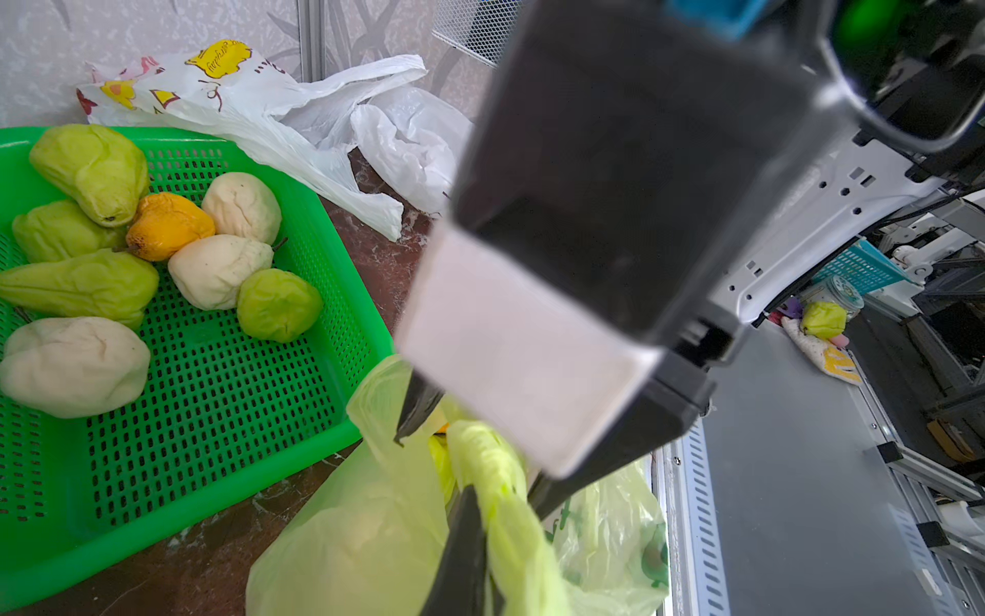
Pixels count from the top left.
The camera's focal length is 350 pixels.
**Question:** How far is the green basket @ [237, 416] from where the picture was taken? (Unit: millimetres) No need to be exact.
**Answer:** Approximately 315mm.

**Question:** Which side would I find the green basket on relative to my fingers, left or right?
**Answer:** I'm going with left.

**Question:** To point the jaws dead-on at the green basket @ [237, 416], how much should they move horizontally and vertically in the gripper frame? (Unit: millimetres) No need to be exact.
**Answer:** Move the gripper 231mm to the left and 138mm down.

